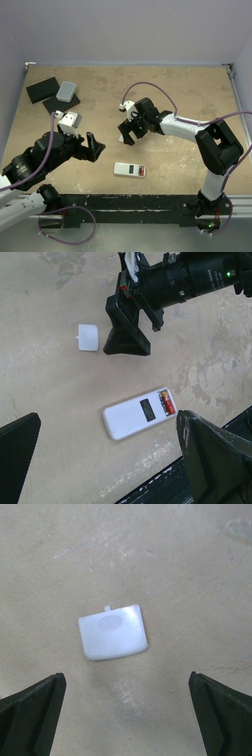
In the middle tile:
In this image, is the small white square battery cover at (88, 337) narrower than 30 mm? Write 1 for yes and 0 for no.
=> 0
Is the remote control at (139, 413)'s width under 90 mm? Write 1 for yes and 0 for no.
=> 1
If you stretched a string from the remote control at (139, 413) straight to the batteries at (167, 401), how long would it be? [millimeters]
=> approx. 61 mm
